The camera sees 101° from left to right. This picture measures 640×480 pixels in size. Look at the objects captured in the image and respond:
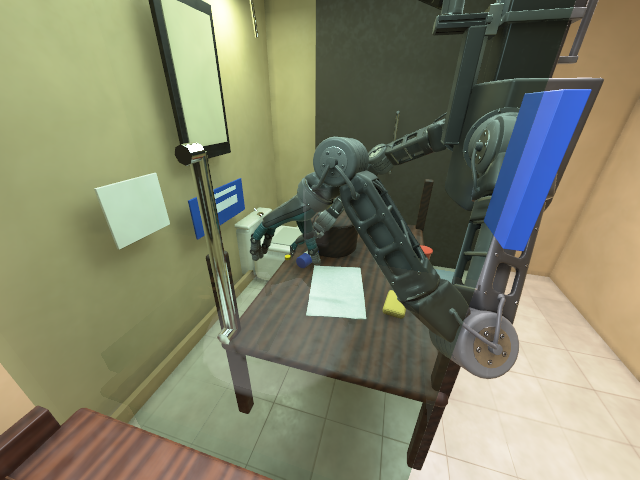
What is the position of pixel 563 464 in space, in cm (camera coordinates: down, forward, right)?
(105.5, 122.8, 114.5)

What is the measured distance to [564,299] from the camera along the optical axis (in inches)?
90.39

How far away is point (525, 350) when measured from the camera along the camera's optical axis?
1806mm

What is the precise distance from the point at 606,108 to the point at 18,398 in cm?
379.2

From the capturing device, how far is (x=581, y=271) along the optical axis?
2.193 m

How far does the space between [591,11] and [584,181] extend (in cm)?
236.6

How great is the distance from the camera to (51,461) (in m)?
0.626

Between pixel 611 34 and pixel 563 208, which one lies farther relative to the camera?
pixel 563 208

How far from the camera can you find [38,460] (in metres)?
0.628

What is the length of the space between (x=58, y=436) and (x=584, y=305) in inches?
124.31

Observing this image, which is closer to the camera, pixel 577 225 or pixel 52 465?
pixel 52 465

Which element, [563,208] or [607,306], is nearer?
[607,306]

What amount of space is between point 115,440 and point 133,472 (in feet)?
0.356

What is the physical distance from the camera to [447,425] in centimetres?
137.3

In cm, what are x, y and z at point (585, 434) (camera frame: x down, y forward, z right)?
(100.0, 134.3, 136.4)

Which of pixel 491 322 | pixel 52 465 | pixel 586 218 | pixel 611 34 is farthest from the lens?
pixel 586 218

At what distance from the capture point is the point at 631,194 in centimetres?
183.5

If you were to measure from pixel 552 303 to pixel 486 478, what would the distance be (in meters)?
1.726

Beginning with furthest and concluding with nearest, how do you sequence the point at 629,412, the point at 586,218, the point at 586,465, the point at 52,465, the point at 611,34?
the point at 586,218 > the point at 611,34 > the point at 629,412 > the point at 586,465 > the point at 52,465

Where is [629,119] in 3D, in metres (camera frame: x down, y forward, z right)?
(-0.893, 1.936, 2.293)

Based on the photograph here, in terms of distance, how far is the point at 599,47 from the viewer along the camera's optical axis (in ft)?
6.007

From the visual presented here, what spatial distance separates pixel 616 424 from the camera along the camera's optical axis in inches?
54.63

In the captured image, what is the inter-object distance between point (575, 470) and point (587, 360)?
33.20 inches
